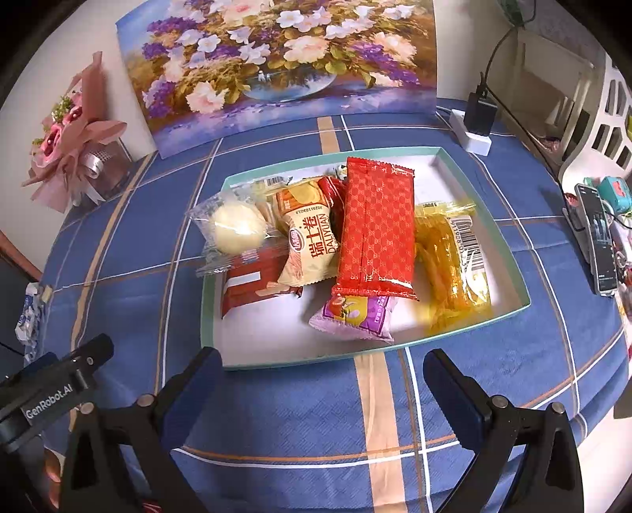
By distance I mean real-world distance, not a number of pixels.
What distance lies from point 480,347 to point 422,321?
0.063 metres

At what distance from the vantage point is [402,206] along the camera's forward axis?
177 millimetres

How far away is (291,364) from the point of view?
171 millimetres

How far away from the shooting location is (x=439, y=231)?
0.169 metres

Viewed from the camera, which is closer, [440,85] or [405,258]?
[405,258]

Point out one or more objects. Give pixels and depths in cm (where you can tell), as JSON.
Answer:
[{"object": "flower painting", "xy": [284, 63]}, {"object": "purple pack", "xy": [355, 313], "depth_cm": 17.2}, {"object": "red box", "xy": [252, 282], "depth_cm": 20.6}, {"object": "cream roll pack", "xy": [310, 246], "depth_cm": 17.7}, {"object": "clear-wrapped white bun", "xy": [236, 231]}, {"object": "long red pack", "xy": [377, 229], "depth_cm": 17.2}]

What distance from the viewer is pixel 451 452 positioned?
0.140m

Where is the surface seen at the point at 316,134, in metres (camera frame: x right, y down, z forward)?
(-0.005, -0.239, 0.356)

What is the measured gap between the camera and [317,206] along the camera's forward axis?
18.9 centimetres

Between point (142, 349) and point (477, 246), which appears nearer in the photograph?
point (477, 246)

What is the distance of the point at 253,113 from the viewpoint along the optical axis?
1.214 ft

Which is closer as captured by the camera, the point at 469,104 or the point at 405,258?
the point at 405,258

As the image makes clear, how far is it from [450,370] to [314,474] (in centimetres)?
14.9

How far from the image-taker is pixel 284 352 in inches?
7.86

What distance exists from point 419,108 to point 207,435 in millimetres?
592

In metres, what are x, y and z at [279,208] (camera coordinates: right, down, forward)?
(-0.035, -0.059, 0.200)

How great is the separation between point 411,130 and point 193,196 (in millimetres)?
373

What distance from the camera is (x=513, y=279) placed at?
0.182m
